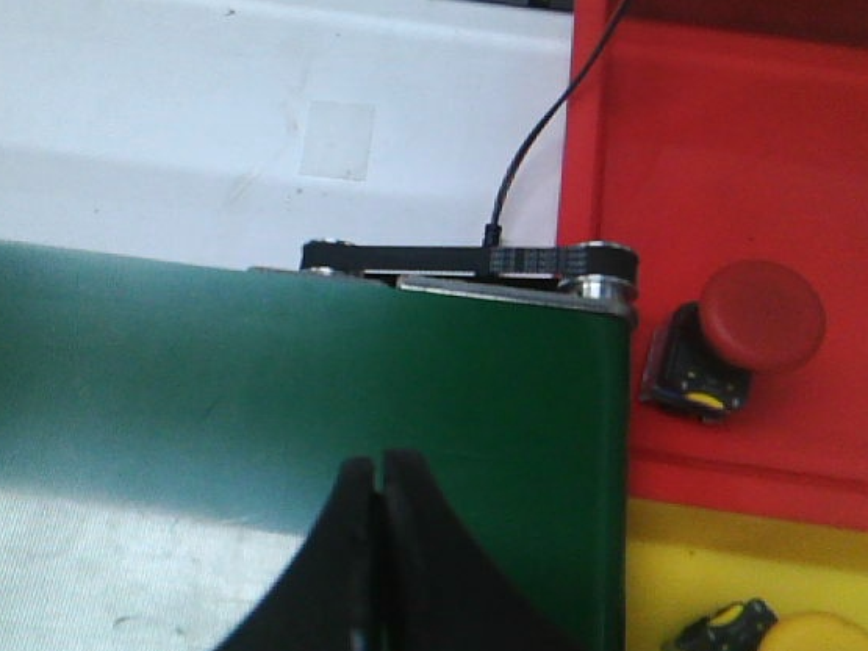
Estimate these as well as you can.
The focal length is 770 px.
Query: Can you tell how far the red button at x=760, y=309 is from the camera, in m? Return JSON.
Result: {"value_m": 0.243}
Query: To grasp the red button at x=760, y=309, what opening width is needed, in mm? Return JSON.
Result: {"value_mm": 37}
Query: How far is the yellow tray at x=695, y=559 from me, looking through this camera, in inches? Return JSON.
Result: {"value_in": 11.3}
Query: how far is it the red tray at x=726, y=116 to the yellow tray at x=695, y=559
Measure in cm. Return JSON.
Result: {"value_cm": 20.0}
